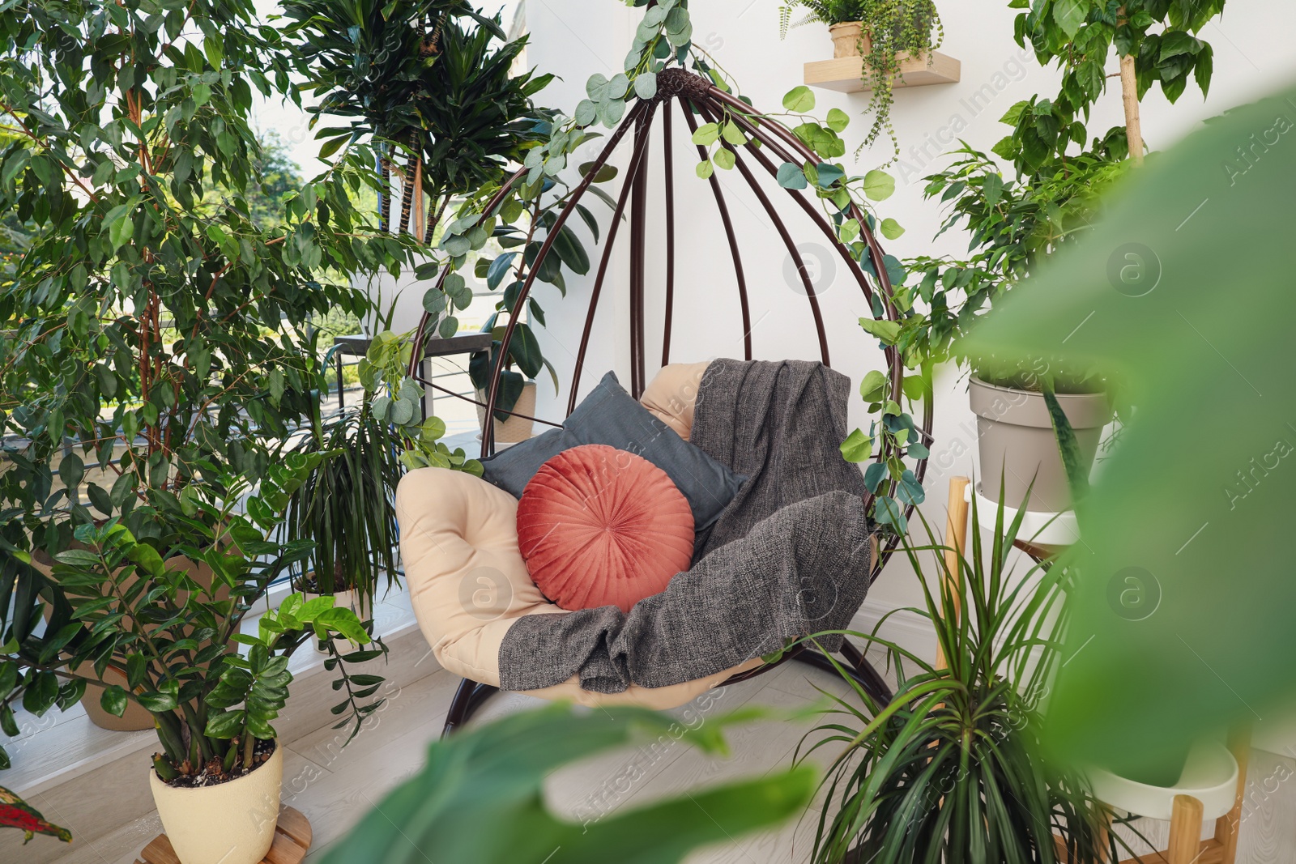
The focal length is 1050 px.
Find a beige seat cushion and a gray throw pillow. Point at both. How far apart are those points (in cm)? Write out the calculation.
Beige seat cushion: at (488, 583), depth ≈ 202.5 cm
Gray throw pillow: at (630, 436), depth ≈ 249.2 cm
Gap across the image ≈ 38.7 cm
Depth gap = 249.2 - 202.5 = 46.7 cm
Total distance = sqrt(gap across the image^2 + depth gap^2) = sqrt(38.7^2 + 46.7^2) = 60.7 cm
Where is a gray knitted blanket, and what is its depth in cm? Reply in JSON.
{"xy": [740, 555], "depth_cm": 192.9}
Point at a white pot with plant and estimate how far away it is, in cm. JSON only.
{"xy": [1036, 436], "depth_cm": 177.7}
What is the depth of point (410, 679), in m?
2.526
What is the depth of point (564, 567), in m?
2.160
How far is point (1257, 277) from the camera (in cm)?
48.9
